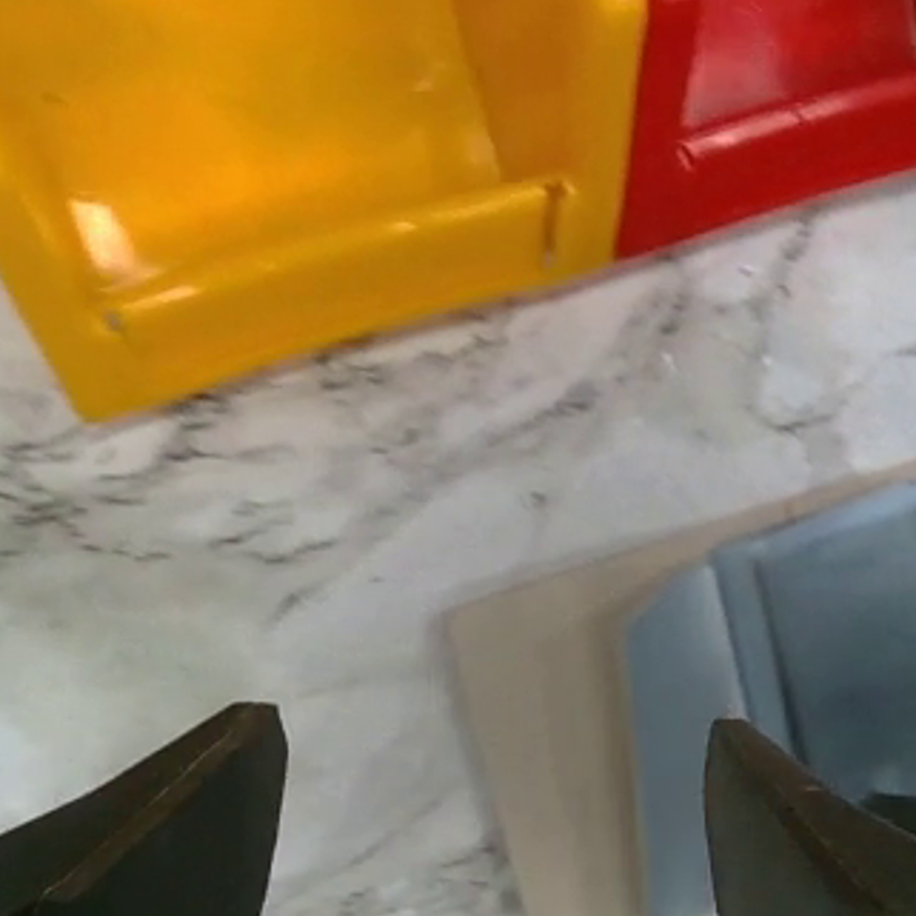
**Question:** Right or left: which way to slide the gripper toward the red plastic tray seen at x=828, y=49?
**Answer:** right

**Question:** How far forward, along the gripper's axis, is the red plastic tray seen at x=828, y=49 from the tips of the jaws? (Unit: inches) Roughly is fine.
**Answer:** 8 inches

